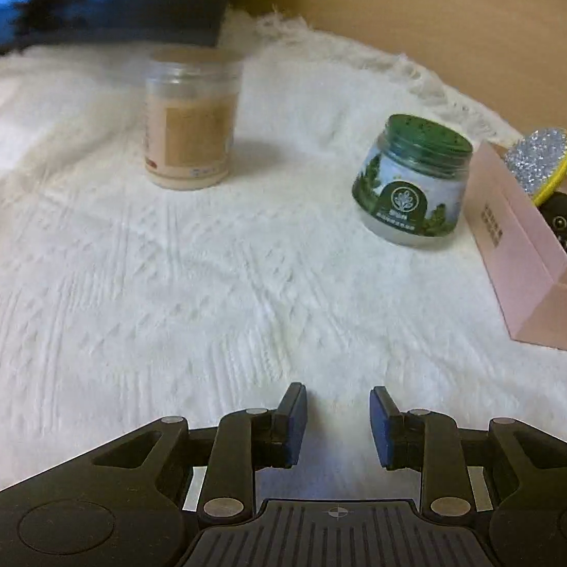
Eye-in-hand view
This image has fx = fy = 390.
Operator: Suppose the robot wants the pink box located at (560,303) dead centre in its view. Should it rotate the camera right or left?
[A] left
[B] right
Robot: [B]
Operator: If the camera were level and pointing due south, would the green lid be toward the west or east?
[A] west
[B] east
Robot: [A]
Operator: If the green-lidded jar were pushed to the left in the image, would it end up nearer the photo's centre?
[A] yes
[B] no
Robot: [A]
